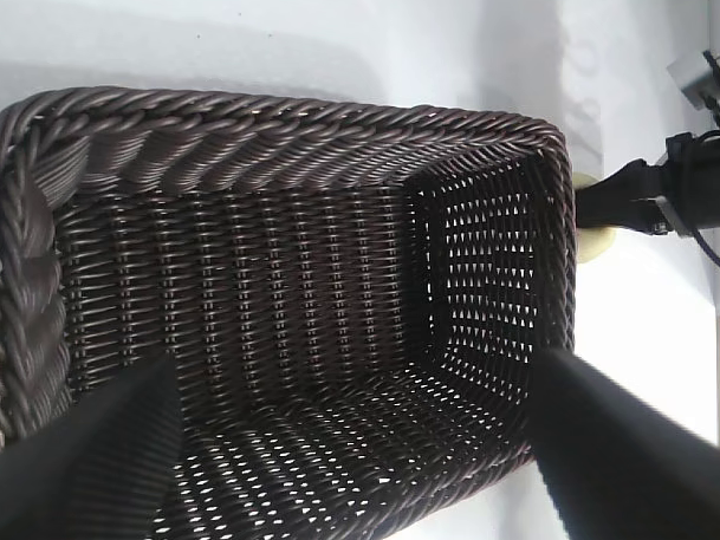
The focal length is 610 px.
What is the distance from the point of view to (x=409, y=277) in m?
0.371

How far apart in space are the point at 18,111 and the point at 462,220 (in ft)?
0.787

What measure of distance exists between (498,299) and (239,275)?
142 millimetres

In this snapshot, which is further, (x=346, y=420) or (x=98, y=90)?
(x=98, y=90)

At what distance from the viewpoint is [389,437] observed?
9.7cm

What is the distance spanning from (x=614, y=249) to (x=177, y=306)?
1.219 ft

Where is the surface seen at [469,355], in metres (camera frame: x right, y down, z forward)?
(0.065, 0.050, 0.361)

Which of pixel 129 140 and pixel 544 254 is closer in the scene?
pixel 129 140

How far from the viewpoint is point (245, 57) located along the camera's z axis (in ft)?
1.002

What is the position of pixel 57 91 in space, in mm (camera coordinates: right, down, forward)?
(-86, -51, 173)

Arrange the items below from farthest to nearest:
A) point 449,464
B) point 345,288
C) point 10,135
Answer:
point 345,288 → point 10,135 → point 449,464

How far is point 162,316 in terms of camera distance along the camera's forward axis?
0.932 feet

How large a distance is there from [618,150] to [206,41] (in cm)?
35.8

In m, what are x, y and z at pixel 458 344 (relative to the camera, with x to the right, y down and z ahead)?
(0.059, 0.045, 0.368)

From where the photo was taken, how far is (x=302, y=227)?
32.4 cm

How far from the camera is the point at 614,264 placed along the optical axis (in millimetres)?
511

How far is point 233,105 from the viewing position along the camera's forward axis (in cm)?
19.7

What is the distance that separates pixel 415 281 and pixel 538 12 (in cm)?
22.3

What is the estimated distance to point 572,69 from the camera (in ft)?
1.516

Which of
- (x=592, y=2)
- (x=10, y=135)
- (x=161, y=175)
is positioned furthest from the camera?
(x=592, y=2)

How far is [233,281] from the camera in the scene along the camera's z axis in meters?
0.303

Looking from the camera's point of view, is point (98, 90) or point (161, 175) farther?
point (161, 175)

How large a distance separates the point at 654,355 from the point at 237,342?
1.359 ft
